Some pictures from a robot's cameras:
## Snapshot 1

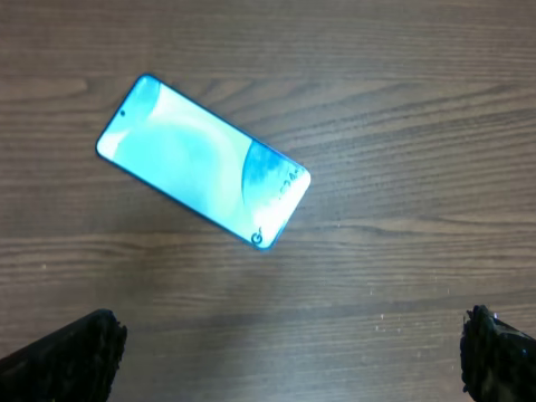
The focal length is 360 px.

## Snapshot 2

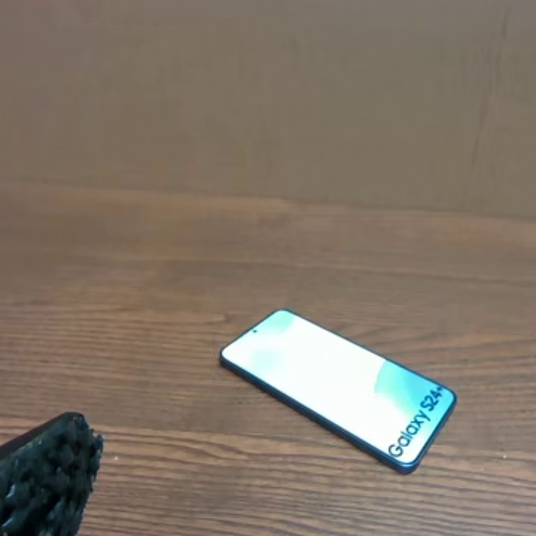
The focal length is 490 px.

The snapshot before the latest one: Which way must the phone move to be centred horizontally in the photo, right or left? right
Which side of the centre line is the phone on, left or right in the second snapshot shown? right
